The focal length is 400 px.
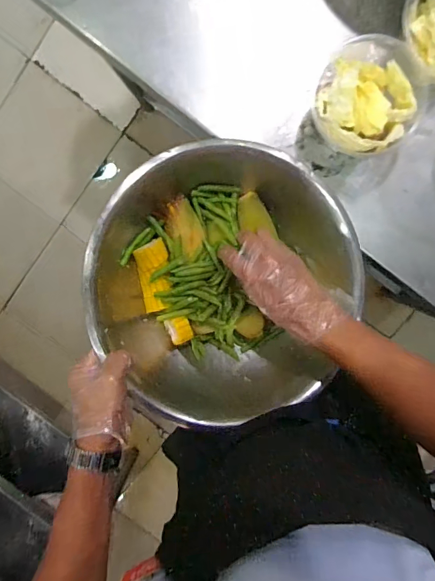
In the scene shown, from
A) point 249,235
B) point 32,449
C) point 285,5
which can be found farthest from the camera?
point 32,449

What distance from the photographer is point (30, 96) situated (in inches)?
56.00

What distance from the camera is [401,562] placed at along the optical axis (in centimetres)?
25.4

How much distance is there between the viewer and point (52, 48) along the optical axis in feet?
4.34

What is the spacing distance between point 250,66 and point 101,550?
0.68 meters

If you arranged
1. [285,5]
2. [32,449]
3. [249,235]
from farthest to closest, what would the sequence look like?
1. [32,449]
2. [285,5]
3. [249,235]

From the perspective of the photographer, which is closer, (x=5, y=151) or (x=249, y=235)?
(x=249, y=235)

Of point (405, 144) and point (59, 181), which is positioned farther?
point (59, 181)

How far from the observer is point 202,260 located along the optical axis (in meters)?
0.57

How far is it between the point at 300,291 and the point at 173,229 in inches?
7.90

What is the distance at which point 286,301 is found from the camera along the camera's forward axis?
47.6 cm

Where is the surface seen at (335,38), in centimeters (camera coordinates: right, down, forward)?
(17.6, -37.6, 59.6)

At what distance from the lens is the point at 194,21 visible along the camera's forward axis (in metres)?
0.59

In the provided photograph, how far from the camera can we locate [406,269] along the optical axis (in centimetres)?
61.9

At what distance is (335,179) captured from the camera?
0.61 m

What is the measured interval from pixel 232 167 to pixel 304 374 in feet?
1.07

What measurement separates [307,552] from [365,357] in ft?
0.72

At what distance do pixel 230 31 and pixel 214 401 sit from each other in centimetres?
55.9

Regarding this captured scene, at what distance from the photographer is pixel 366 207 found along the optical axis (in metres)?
0.61

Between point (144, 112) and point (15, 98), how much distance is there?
0.48 metres

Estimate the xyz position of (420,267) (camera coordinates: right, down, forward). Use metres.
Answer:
(0.313, -0.035, 0.616)

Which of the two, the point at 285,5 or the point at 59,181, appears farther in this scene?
the point at 59,181

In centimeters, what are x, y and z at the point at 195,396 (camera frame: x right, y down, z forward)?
(-3.3, 16.3, 61.8)
